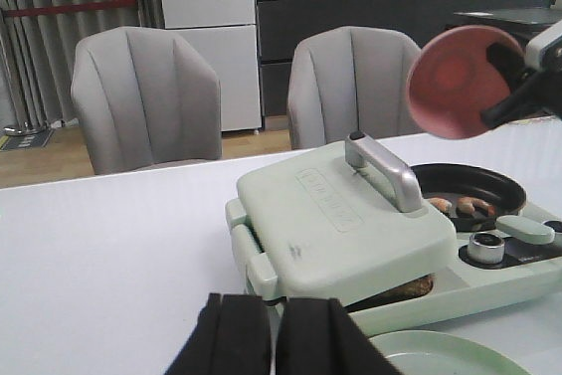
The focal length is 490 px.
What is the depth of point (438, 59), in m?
0.56
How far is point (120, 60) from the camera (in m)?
1.66
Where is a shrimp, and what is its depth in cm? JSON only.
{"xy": [468, 204], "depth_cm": 59.7}
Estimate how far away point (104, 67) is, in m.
1.62
